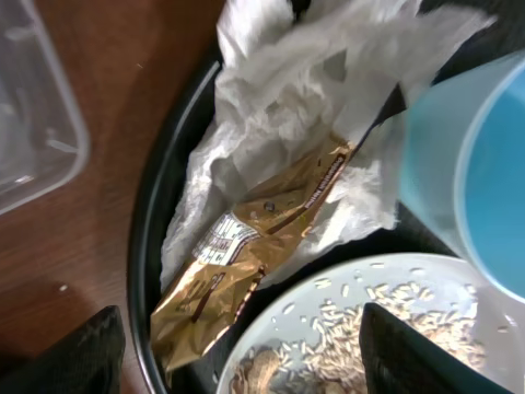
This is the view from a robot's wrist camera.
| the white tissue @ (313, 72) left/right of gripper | right |
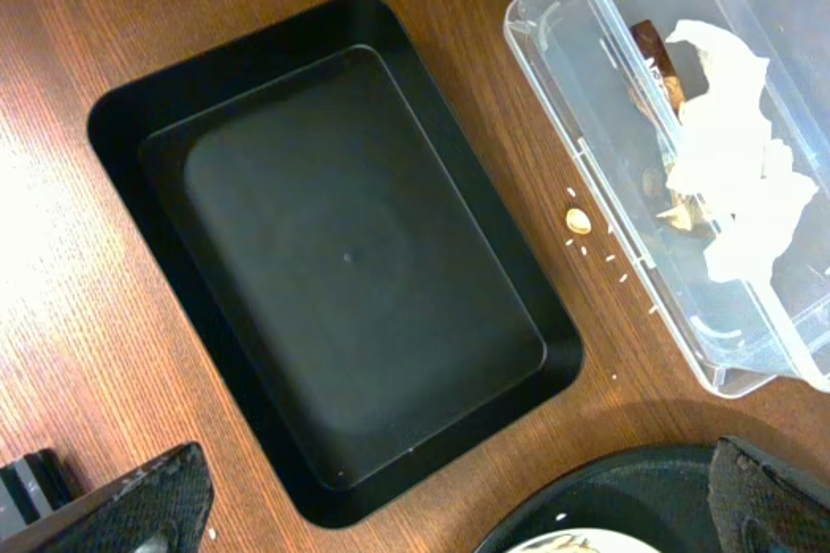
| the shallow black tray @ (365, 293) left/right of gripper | left |
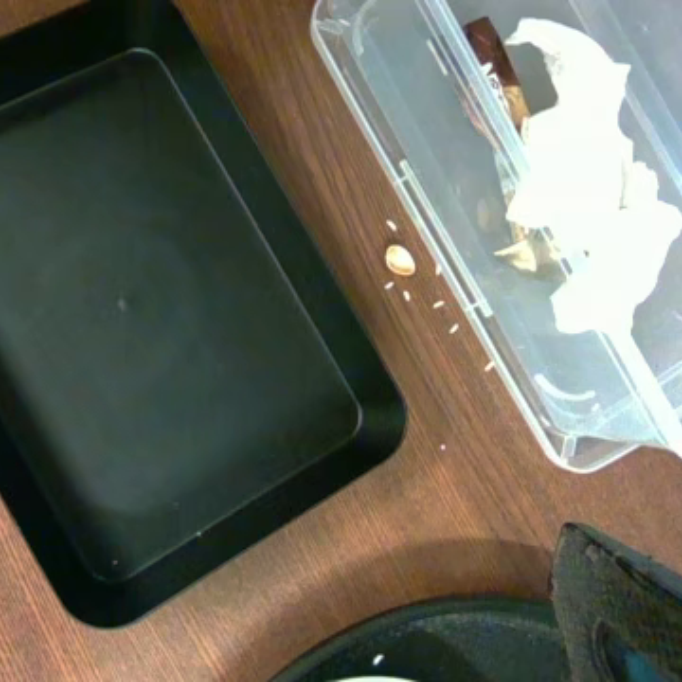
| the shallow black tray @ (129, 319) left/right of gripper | left |
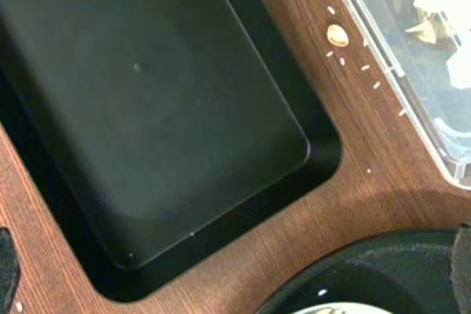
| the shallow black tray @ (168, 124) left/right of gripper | left |
